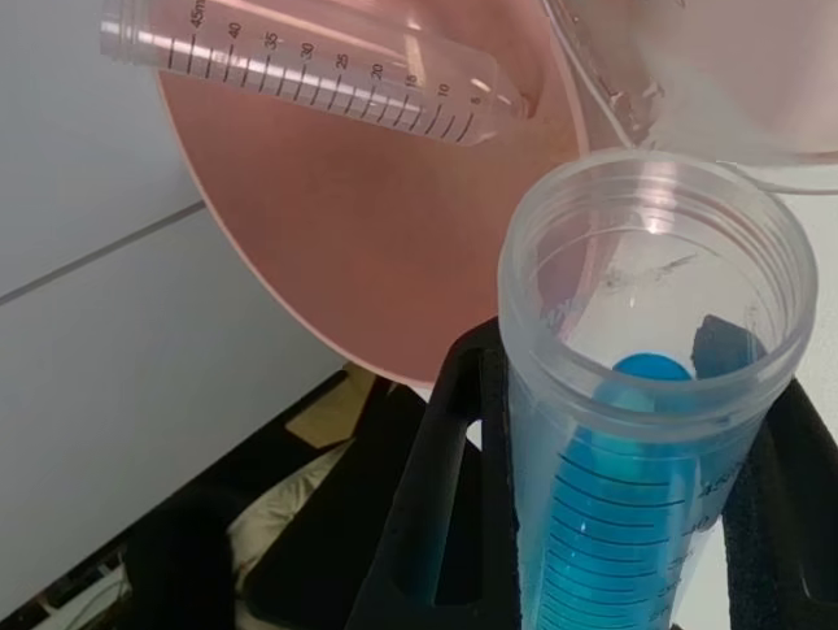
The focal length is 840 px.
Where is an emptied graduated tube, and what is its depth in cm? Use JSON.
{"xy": [201, 21], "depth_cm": 20.6}
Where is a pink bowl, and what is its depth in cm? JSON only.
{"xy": [362, 209], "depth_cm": 27.9}
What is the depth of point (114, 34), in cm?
20.3
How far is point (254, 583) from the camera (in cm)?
79.3
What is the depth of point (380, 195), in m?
0.282
